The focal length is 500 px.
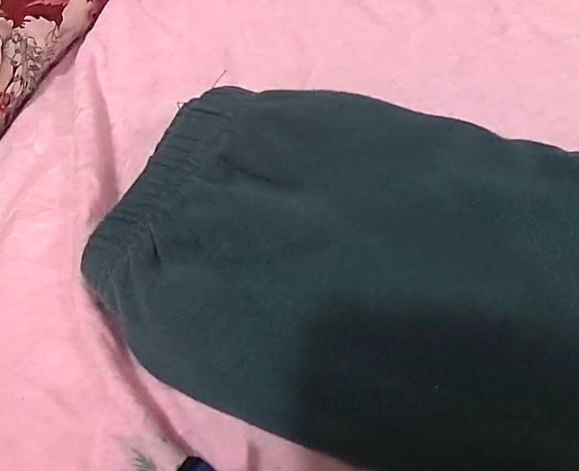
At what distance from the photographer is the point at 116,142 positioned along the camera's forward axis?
0.826 ft

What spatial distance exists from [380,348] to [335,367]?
1.5cm

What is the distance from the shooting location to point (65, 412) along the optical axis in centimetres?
16.8

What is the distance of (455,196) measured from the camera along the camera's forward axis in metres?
0.169

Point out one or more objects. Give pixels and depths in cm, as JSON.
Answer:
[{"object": "pink bedspread", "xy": [383, 32], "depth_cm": 27.7}]

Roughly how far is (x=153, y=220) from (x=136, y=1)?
25.9 centimetres

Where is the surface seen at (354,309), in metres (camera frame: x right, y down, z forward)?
(0.020, 0.023, 0.152)

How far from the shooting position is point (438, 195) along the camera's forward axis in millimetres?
170

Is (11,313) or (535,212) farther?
(11,313)

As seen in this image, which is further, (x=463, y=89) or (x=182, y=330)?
(x=463, y=89)

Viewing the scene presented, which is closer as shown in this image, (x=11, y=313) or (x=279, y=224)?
(x=279, y=224)

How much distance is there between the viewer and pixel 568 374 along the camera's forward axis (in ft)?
0.436

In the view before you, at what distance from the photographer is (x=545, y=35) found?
267 millimetres

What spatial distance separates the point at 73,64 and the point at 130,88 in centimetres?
8.6

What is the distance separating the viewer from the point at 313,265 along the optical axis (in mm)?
161

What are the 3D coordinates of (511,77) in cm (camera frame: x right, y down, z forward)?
(11.5, -9.1, 24.4)

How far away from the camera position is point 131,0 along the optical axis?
1.137 ft
